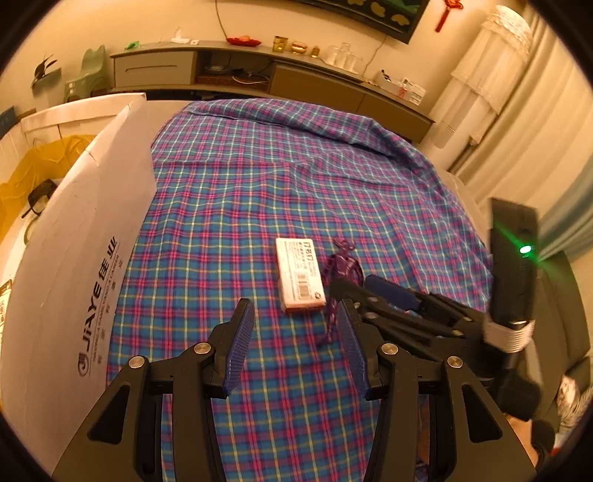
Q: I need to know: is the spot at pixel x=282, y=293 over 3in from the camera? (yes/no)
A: yes
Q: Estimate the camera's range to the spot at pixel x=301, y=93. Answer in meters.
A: 1.198m
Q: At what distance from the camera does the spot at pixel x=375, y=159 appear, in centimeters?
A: 41.8cm
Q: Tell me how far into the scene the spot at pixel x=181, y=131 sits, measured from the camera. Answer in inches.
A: 12.3in
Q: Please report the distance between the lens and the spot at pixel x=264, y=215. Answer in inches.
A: 10.2in
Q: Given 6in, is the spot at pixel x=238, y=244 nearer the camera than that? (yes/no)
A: no
